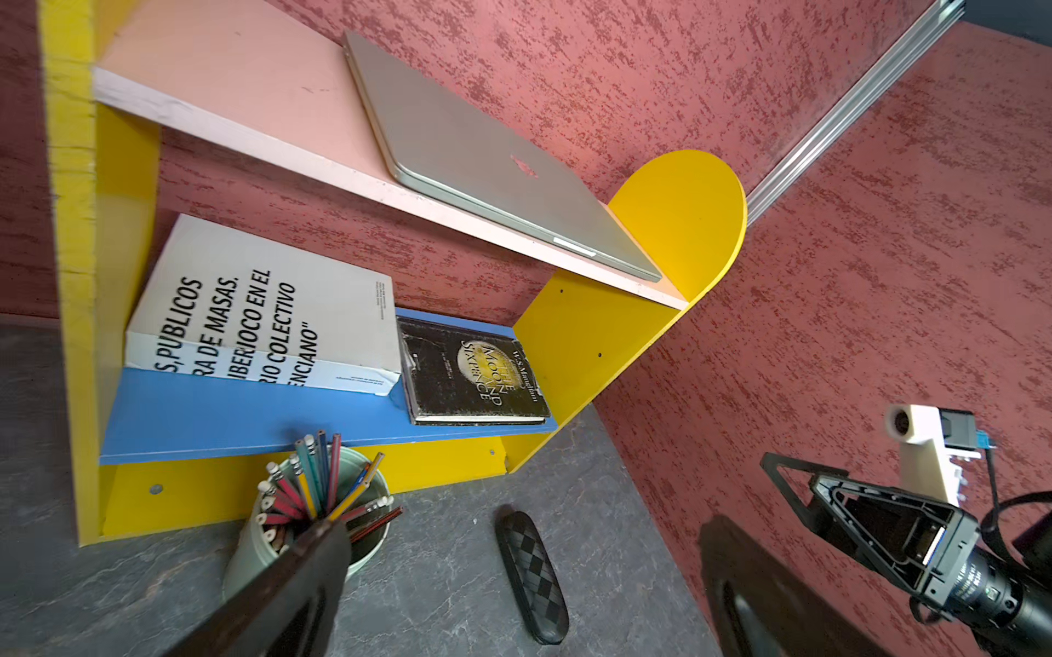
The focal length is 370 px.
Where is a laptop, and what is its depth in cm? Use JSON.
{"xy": [455, 154], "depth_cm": 25.9}
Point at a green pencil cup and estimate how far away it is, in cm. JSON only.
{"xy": [253, 555], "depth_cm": 29.2}
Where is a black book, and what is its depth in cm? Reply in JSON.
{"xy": [466, 370], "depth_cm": 51.8}
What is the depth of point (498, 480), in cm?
63.9
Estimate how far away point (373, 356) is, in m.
0.408
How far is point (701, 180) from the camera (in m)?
0.464
